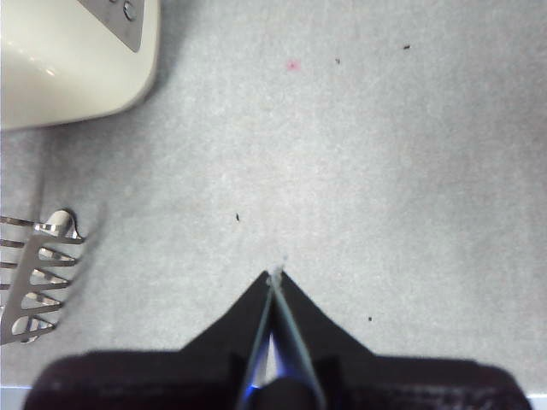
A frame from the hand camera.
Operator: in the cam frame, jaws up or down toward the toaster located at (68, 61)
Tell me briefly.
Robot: Shift up, then it points at the toaster located at (68, 61).
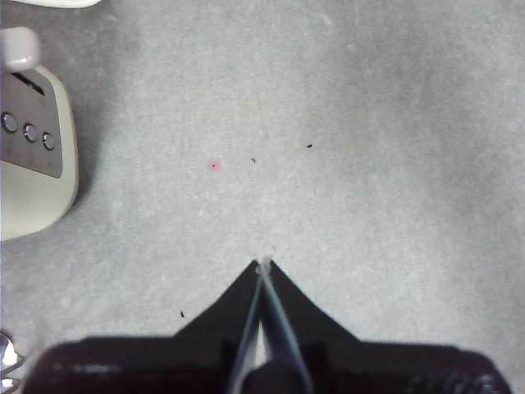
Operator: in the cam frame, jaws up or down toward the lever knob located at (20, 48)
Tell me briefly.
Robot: Shift up, then it points at the lever knob located at (20, 48).
